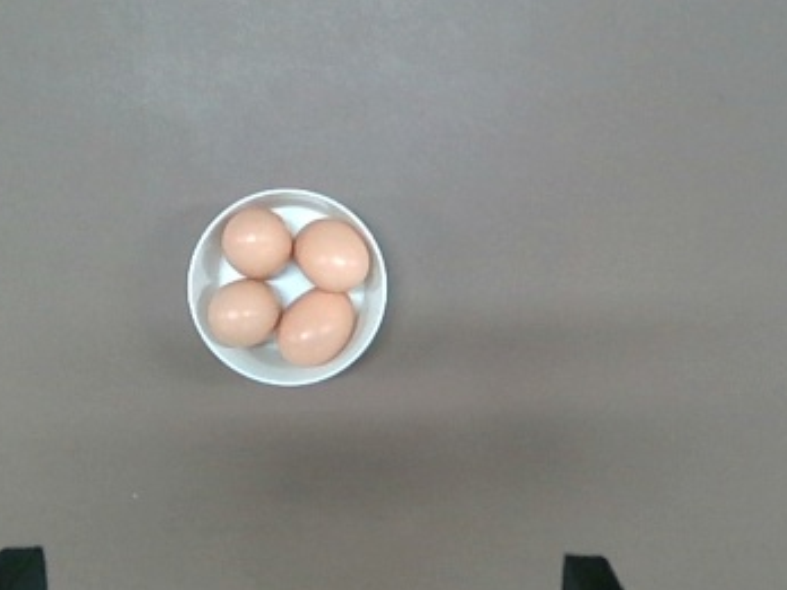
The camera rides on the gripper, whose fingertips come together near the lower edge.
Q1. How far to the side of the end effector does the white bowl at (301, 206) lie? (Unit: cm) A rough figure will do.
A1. left 3

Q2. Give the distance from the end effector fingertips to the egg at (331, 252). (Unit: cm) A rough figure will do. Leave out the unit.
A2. 36

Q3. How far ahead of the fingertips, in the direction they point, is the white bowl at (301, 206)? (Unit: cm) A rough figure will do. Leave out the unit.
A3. 39

